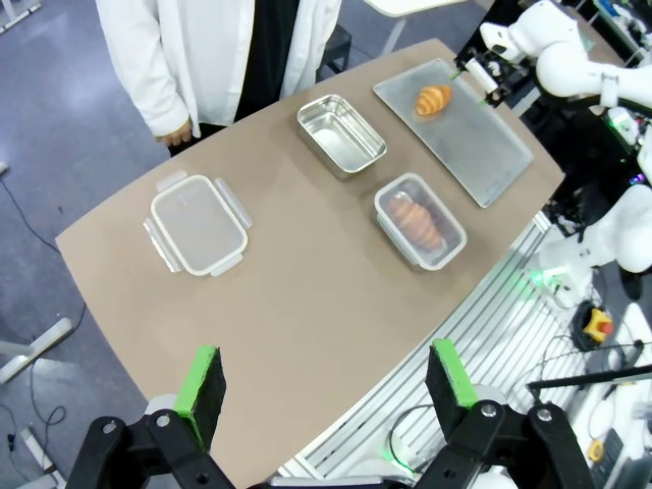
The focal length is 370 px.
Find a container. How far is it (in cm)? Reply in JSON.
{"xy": [347, 145], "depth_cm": 79.8}
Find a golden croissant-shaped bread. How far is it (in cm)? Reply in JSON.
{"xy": [433, 99], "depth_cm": 85.6}
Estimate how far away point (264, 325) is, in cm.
63.6
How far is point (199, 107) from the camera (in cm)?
74.6
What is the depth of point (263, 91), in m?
0.81
